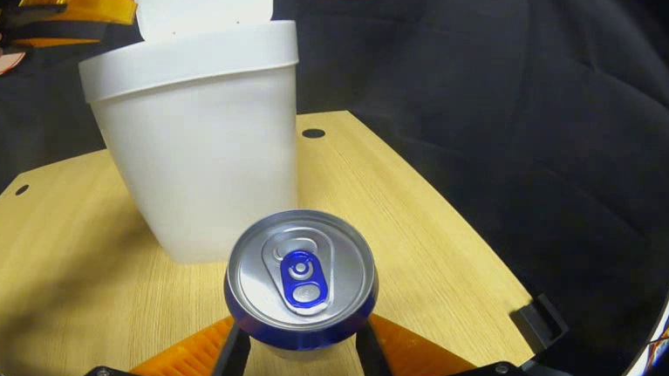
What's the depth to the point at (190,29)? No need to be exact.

The depth is 28 cm.

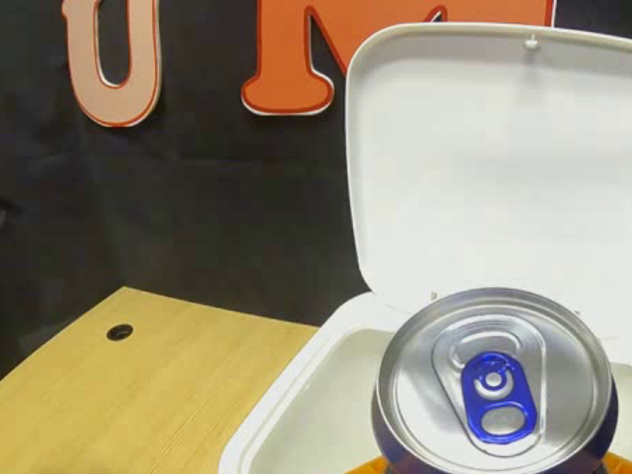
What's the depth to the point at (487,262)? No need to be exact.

The depth is 23 cm.

